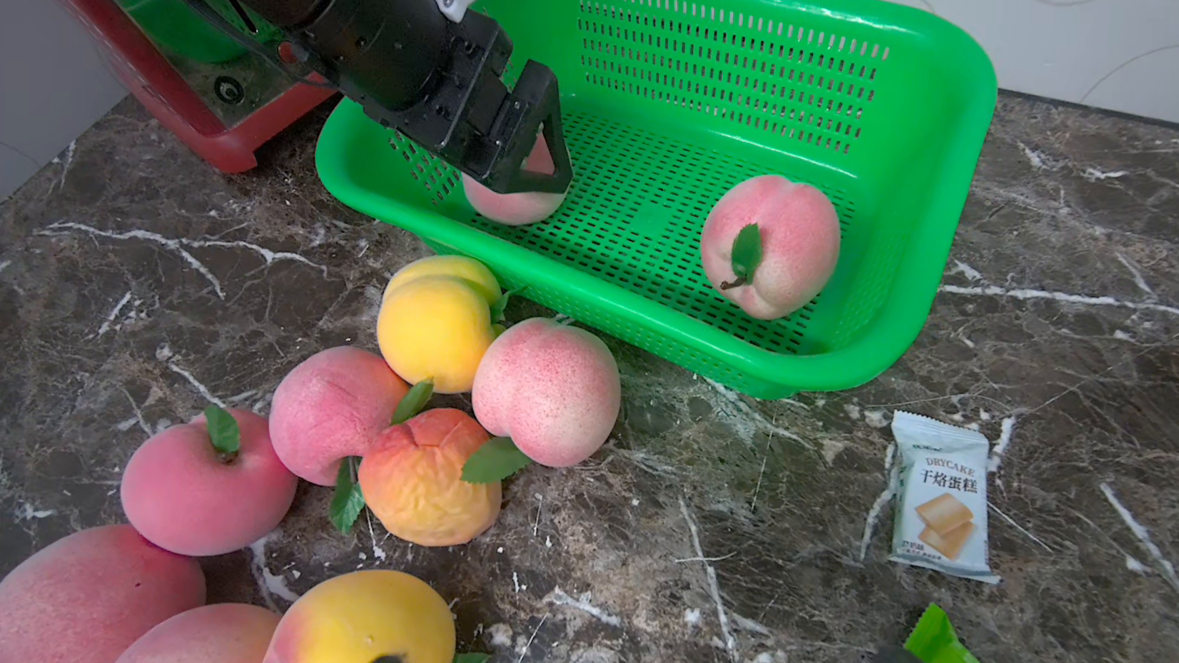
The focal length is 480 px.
To tow the peach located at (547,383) farther from the white snack packet located at (941,452), which way should the robot drag it, left or right? -> left
If the aim is to nudge the peach so it ends up nearer the white snack packet located at (941,452), should the gripper contact the peach on its left or right side from the camera's perspective? -> left
